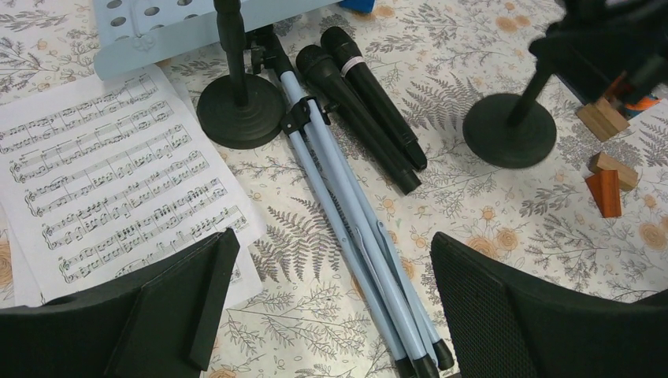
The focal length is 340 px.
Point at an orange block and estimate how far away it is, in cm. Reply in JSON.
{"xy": [604, 181], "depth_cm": 45.8}
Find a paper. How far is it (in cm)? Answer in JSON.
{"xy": [121, 188], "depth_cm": 37.0}
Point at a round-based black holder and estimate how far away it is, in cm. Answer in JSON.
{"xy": [509, 129], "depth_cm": 41.3}
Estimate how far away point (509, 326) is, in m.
0.081
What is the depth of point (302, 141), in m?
0.410
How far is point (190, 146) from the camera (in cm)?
40.1
